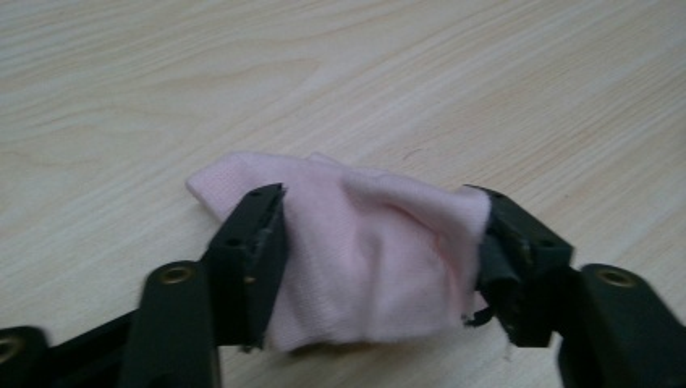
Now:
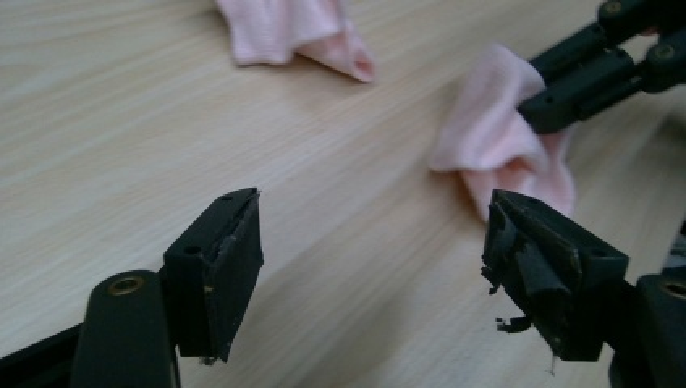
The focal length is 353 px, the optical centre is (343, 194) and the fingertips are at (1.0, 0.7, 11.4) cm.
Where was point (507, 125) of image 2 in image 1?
out of view
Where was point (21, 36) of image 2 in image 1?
[301, 29]
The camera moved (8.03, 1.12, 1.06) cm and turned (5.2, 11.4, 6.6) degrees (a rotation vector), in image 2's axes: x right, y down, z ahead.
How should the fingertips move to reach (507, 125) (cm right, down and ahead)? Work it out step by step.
Match in image 1: out of view, so can't triangulate
Depth ~ 14.3 cm
Right of the camera = (x - centre x) * depth / focal length = (507 - 343) * 14.3 / 353 = 6.6 cm
Down from the camera = (y - centre y) * depth / focal length = (125 - 194) * 14.3 / 353 = -2.8 cm
From the fingertips = (right, down, depth) - fingertips = (6.6, -2.8, 14.3) - (1.0, 0.7, 11.4) = (5.6, -3.5, 2.9) cm
Between the fingers? no
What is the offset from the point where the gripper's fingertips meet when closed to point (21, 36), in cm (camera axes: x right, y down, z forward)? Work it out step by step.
Match in image 1: (301, 29)
Lens distortion: small
Without the rotation = (301, 29) rotated by (-5.2, -11.4, -6.6) degrees = (213, 70)
Parallax in x = 213 - 21 = 192 px
Pixels from centre = 213 - 343 = -130 px
Depth = (focal length * move right - pixels from centre * move ahead) / parallax = (353 * 8.03 - (-130) * 1.06) / 192 = (2834.59 - (-137.8)) / 192 = 2972.39 / 192 = 15.5 cm
Right of the camera = (x - centre x) * depth / focal length = (21 - 343) * 15.5 / 353 = -14.1 cm
Down from the camera = (y - centre y) * depth / focal length = (36 - 194) * 15.5 / 353 = -6.9 cm
From the fingertips = (right, down, depth) - fingertips = (-14.1, -6.9, 15.5) - (1.0, 0.7, 11.4) = (-15.1, -7.6, 4.1) cm
Between the fingers? no
